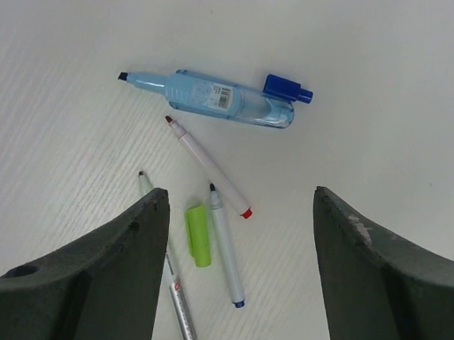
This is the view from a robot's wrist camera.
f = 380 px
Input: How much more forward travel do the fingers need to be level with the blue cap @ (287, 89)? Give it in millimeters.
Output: 115 mm
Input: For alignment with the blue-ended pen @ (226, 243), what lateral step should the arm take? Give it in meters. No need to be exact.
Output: 0.01 m left
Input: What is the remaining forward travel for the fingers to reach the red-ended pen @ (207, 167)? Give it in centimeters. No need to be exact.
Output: 7 cm
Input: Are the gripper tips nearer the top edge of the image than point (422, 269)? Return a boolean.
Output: true
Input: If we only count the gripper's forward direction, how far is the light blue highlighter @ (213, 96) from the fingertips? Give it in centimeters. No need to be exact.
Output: 10 cm
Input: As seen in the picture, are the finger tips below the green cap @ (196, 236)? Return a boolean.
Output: false
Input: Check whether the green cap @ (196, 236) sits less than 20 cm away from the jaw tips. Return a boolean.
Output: true
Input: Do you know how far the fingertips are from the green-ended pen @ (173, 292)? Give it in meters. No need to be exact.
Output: 0.14 m
